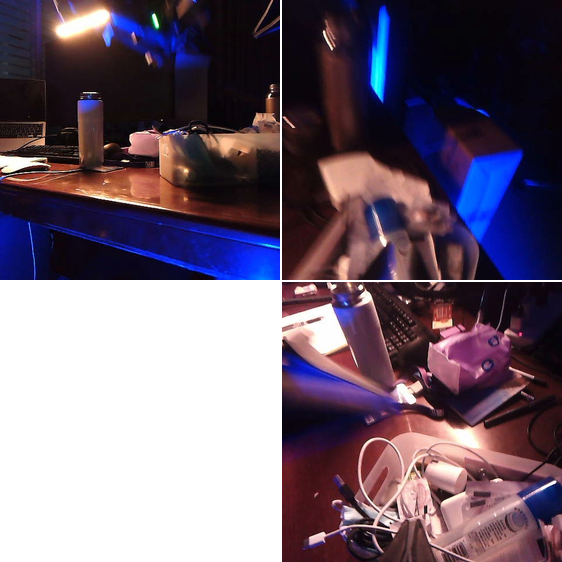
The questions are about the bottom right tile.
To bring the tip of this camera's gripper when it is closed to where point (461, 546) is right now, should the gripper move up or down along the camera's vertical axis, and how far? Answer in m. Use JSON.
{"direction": "down", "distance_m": 0.080}

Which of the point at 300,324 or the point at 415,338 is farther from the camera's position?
the point at 300,324

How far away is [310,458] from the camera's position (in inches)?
18.19

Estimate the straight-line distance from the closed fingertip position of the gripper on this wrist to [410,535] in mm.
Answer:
4

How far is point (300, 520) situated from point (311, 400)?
1.000 feet

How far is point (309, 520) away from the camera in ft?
1.261

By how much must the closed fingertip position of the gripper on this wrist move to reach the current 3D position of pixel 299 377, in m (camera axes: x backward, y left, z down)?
(-0.077, 0.074, -0.065)

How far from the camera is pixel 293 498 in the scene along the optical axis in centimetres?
41.2

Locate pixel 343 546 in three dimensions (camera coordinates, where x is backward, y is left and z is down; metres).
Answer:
(-0.353, 0.101, 0.161)

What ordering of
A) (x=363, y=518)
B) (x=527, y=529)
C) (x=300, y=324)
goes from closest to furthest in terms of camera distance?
(x=527, y=529) → (x=363, y=518) → (x=300, y=324)

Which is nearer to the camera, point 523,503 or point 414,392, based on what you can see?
point 523,503

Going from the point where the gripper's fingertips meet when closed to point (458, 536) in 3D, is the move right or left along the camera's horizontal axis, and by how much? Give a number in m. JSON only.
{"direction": "right", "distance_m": 0.039}

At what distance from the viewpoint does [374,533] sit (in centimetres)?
26.3

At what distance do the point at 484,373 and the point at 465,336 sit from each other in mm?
75

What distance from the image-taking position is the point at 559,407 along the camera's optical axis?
0.450 metres

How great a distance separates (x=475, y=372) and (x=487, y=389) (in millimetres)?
49

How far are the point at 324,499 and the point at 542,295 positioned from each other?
63.8 centimetres

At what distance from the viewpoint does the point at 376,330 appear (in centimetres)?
46.3

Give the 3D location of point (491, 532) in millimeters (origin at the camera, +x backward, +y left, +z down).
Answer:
(-249, -65, 104)

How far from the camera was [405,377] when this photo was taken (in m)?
0.563

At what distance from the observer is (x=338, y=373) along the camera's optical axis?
0.173 metres

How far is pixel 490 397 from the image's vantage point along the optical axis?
0.477 metres

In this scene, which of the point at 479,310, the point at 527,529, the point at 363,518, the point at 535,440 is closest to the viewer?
the point at 527,529

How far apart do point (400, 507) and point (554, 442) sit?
260 mm

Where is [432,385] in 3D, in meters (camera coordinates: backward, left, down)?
(-0.521, -0.021, -0.072)

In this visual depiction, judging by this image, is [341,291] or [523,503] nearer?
[523,503]
